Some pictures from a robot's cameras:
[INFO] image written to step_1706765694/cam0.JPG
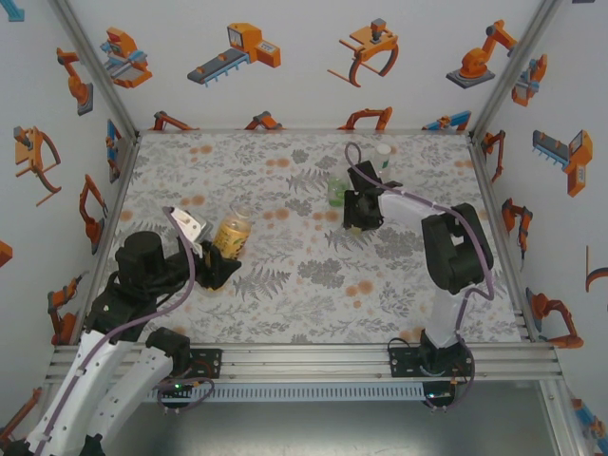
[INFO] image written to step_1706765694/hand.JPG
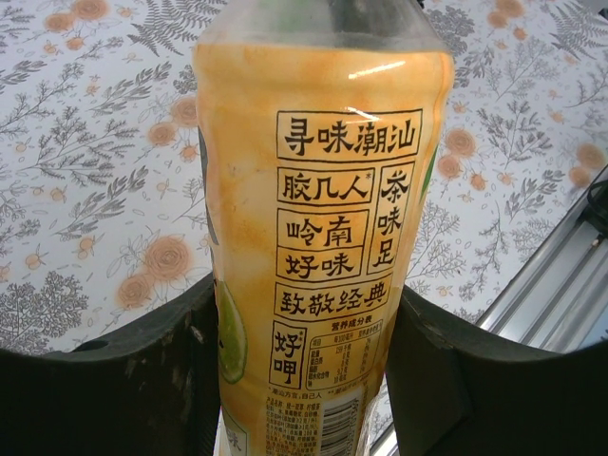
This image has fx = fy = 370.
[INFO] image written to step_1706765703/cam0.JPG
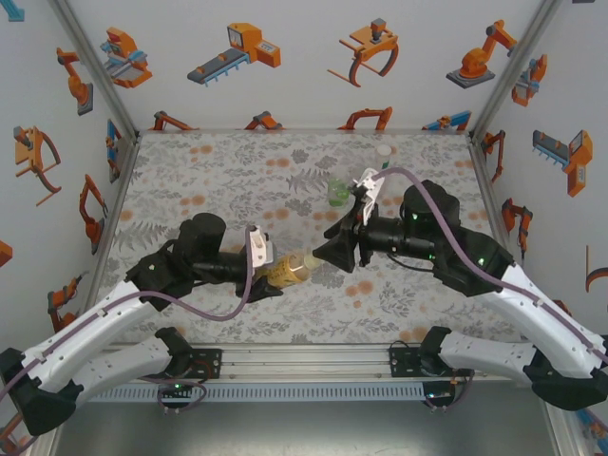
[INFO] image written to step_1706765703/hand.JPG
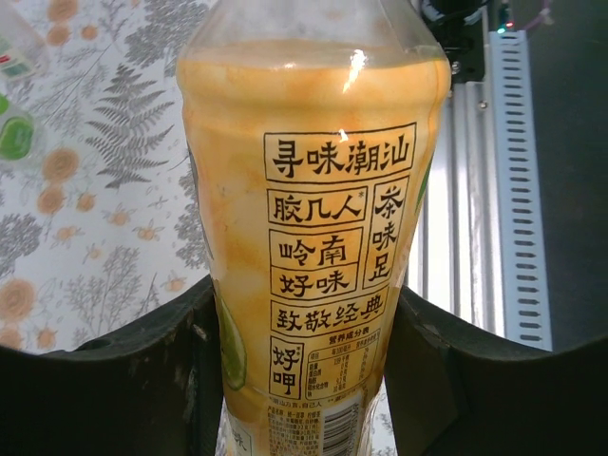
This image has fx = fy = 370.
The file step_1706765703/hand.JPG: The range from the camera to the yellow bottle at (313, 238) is 0.071 m.
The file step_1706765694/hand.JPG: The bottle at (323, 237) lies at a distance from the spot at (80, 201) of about 0.370 m.
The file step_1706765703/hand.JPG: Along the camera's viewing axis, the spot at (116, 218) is 0.384 m out.
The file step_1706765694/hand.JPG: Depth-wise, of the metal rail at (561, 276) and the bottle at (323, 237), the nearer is the bottle.
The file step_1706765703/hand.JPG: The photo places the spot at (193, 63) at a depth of 0.067 m.
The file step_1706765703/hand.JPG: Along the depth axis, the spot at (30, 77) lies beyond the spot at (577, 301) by 0.095 m.
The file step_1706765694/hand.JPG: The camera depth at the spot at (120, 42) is 0.442 m.
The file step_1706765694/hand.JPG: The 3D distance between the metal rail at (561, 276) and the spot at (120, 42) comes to 0.578 m.
